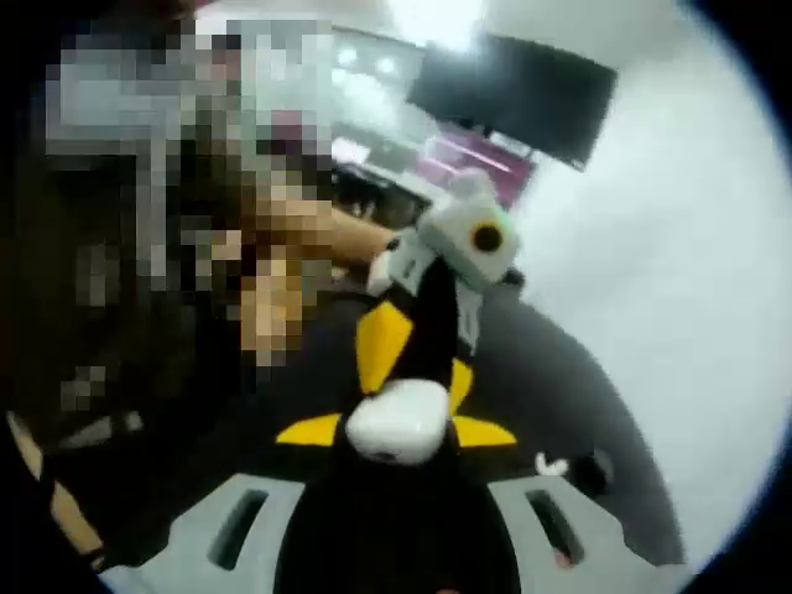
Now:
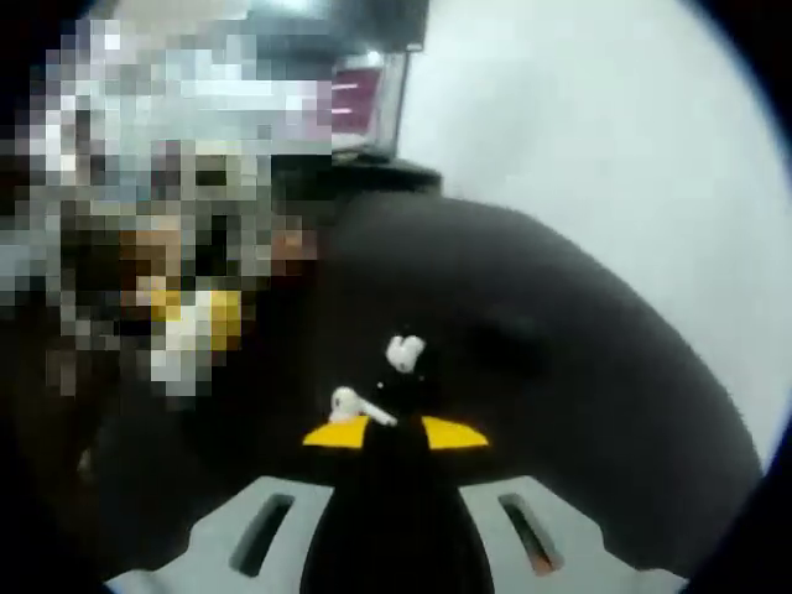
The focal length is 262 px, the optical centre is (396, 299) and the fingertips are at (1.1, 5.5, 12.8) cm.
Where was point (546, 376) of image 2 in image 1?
[606, 497]
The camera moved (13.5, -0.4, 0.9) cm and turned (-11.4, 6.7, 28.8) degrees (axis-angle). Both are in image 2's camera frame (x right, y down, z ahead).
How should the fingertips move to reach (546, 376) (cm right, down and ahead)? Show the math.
Same point in image 1: (606, 497)
Lens distortion: too large to triangulate
Depth ≈ 15.9 cm
Right of the camera ≈ 10.7 cm
Down from the camera ≈ 5.5 cm
Offset = (right, down, depth) − fingertips = (10.7, 5.5, 15.9) − (1.1, 5.5, 12.8) = (9.6, 0.0, 3.1) cm
Between the fingers? no
